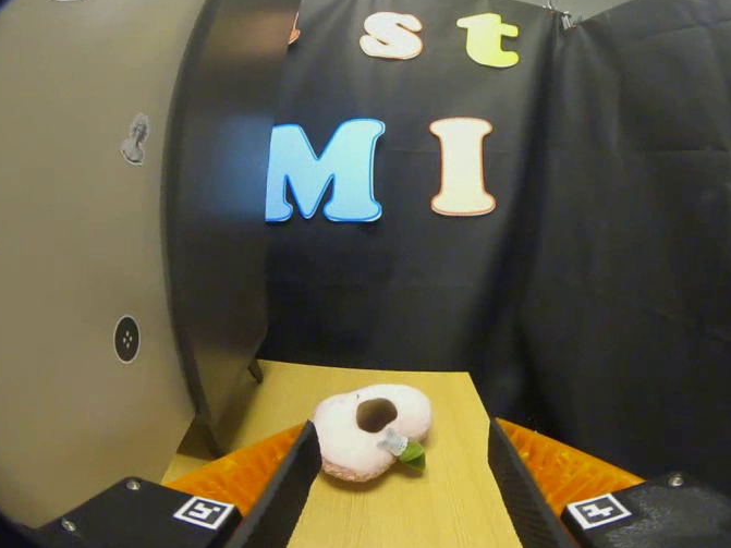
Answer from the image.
Taking 50 cm as the threshold, is the spot at x=343, y=26 beyond it from the camera? Return JSON. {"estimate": true}
Is the spot at x=390, y=304 nearer the camera than the spot at x=168, y=204 is? Return JSON. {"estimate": false}
Need to know how much deeper the spot at x=396, y=86 is than the spot at x=610, y=418. (in cm) Return JSON. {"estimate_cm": 26.3}
What depth would a depth sensor at the camera report for the spot at x=214, y=475 (cm)? Return JSON. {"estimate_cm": 9.4}
depth of the spot at x=483, y=304
(in cm) Return JSON. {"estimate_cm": 80.9}
